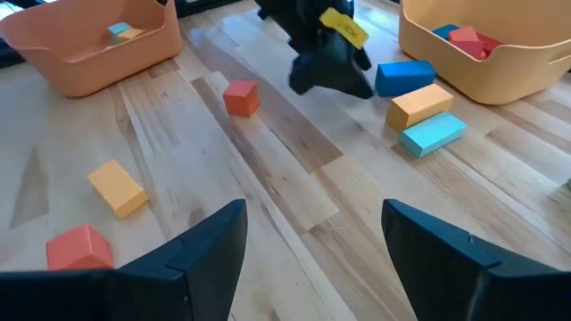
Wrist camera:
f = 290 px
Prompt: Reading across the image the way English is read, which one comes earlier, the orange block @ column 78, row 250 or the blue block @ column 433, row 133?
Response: the orange block

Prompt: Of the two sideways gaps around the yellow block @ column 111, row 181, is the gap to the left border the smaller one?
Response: yes

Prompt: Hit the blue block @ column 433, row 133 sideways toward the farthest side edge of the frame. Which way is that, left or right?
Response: left

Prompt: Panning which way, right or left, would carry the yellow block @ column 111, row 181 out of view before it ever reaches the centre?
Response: right

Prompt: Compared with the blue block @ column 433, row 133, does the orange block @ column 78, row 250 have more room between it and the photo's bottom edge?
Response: no

